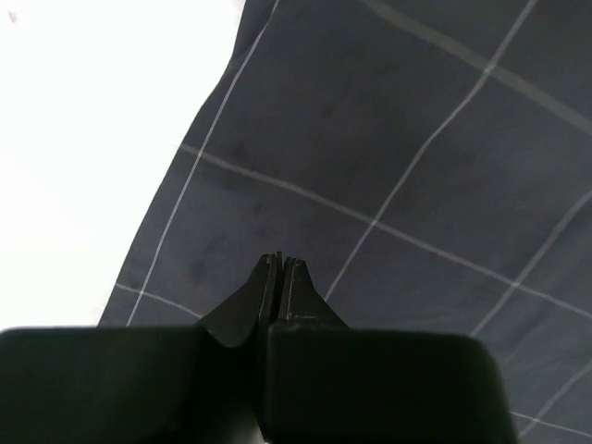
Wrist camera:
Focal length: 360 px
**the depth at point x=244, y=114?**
16.8 cm

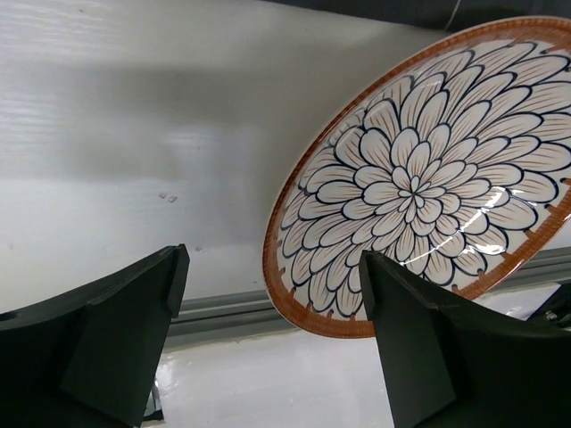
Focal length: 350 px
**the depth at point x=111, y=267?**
19.4 cm

